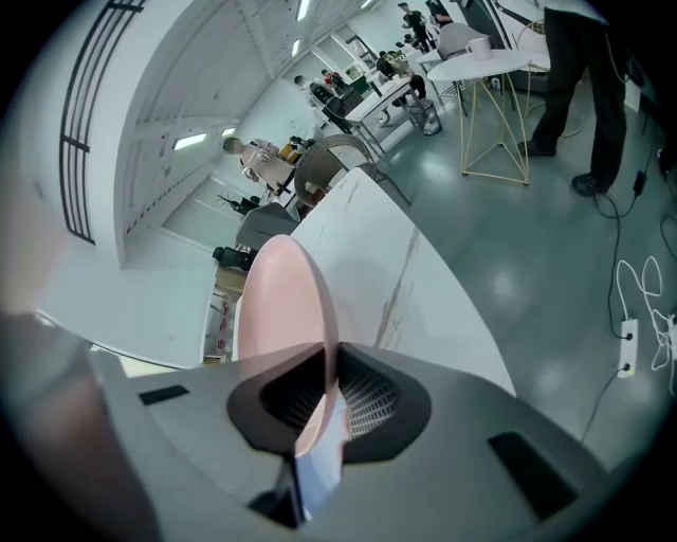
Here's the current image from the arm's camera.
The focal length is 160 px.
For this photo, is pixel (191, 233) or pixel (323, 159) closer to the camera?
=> Pixel (323, 159)
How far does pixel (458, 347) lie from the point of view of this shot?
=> Around 11.3 centimeters
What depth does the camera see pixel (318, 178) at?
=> Around 110.2 centimeters
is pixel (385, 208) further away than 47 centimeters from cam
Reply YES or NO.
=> NO
